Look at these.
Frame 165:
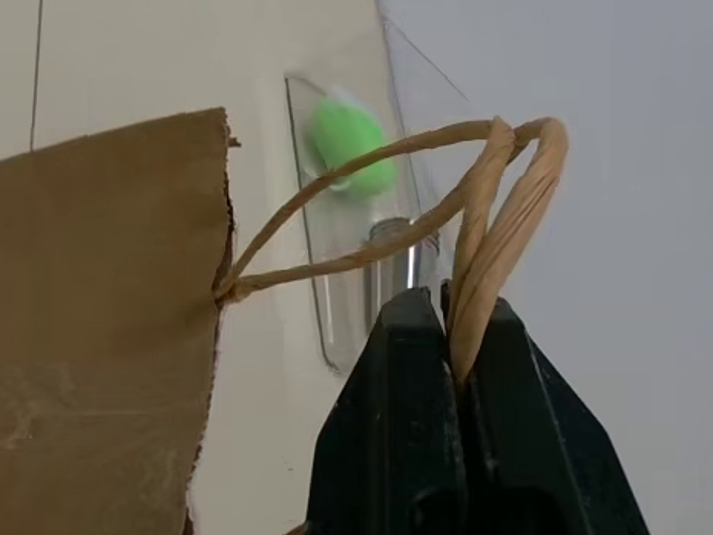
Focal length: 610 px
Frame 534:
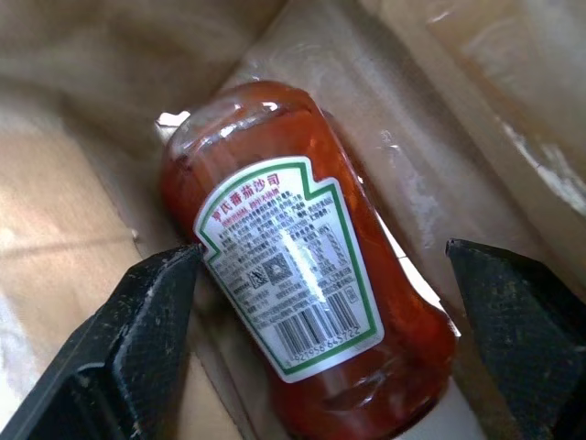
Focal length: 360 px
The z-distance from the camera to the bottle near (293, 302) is 9.6 cm.
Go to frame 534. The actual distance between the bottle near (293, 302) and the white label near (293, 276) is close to 0.7 cm.
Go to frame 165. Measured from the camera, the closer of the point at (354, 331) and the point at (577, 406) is the point at (577, 406).
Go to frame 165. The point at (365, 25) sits 66.7 cm from the camera.
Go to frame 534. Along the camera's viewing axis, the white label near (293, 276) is 9.8 cm out.
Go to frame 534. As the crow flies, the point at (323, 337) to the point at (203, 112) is 7.2 cm.
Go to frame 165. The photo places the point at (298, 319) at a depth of 42.0 cm.
